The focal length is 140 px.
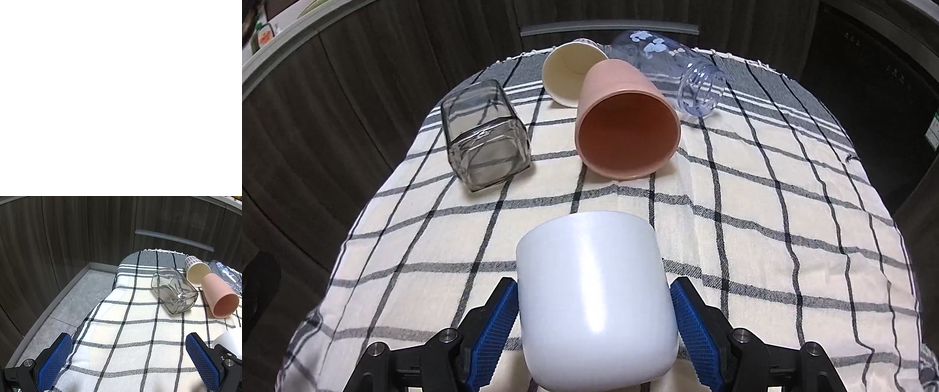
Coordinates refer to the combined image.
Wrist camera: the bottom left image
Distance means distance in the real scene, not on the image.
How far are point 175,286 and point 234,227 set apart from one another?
2.849 feet

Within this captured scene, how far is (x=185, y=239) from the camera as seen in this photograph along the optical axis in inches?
32.64

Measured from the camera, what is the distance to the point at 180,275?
28.0 centimetres

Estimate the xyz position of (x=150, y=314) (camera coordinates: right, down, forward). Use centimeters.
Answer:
(6.0, 4.1, 27.0)

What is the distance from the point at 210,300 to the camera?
0.860 ft

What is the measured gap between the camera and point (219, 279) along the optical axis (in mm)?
274

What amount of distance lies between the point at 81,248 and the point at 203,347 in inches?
42.59

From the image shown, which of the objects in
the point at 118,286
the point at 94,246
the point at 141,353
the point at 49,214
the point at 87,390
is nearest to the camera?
the point at 87,390

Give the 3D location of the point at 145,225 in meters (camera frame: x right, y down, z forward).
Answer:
(0.163, -0.473, 0.864)

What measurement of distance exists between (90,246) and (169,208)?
2.315 ft

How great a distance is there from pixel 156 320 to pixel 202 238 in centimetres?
83.0

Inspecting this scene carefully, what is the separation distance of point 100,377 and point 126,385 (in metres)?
0.038

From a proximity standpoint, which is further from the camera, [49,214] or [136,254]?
[49,214]

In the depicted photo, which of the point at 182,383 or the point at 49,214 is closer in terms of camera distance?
the point at 182,383

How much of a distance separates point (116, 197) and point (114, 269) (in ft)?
1.969

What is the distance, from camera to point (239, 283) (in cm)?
27.4

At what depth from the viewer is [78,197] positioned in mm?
739

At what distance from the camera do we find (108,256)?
3.669 ft

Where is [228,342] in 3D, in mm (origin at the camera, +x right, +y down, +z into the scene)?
(169, 77, 160)

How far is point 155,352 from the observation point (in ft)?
0.675

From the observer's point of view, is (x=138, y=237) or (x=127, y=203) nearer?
(x=127, y=203)

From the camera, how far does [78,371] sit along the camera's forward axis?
0.584 feet

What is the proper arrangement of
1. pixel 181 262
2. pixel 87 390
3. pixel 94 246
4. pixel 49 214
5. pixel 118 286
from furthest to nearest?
1. pixel 94 246
2. pixel 49 214
3. pixel 181 262
4. pixel 118 286
5. pixel 87 390
